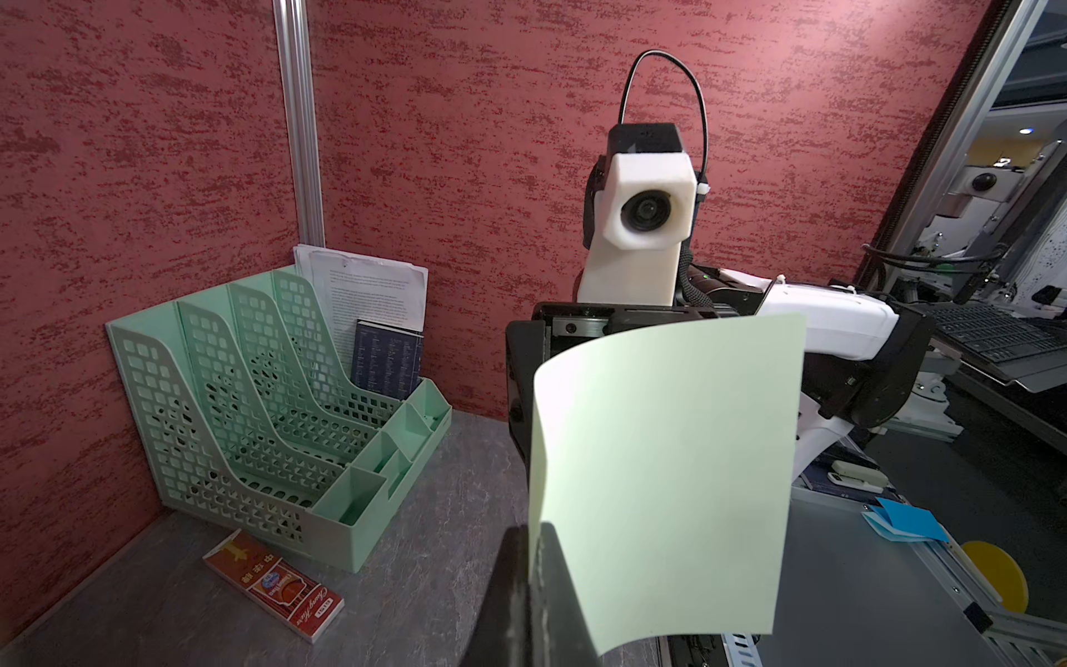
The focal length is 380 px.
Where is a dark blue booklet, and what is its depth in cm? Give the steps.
Pixel: (385, 359)
Endpoints: (353, 353), (420, 368)
Apparent span = sqrt((420 - 353)^2 + (368 - 353)^2) = 69 px
Physical span ≈ 13.3 cm
Depth = focal length * physical span / apparent span = 380 * 13.3 / 69 = 73.2 cm
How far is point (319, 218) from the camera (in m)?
0.740
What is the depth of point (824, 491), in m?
0.764
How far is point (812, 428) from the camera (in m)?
0.409
